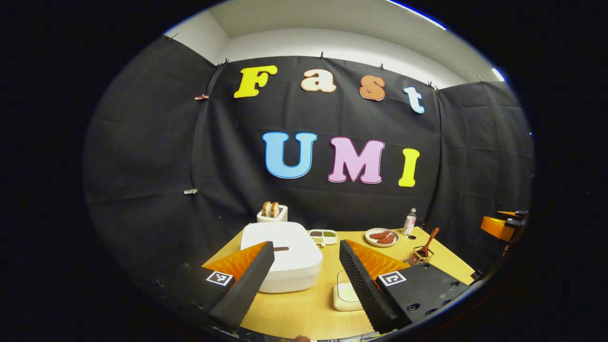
How far does the camera sit from point column 190, row 157?
Options: 80.0 centimeters | 48.3 centimeters
80.0 centimeters

How far does the camera sit from point column 249, row 114?
Options: 130.1 centimeters | 89.9 centimeters
89.9 centimeters

How far does the camera sit from point column 250, row 200?
Options: 94.3 centimeters | 177.6 centimeters | 334.4 centimeters
94.3 centimeters

